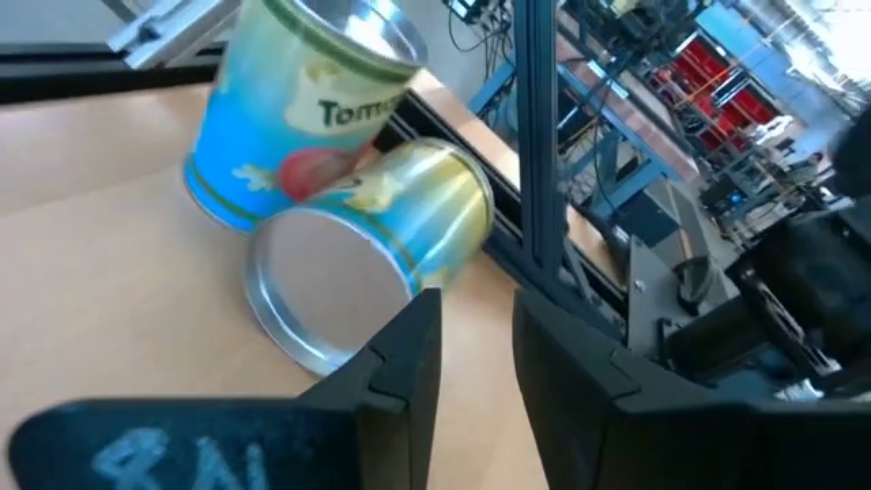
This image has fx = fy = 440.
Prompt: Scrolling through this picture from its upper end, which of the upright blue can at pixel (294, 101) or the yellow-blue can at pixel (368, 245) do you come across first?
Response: The upright blue can.

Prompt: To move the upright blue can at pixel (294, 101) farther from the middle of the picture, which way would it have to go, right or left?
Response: Left.

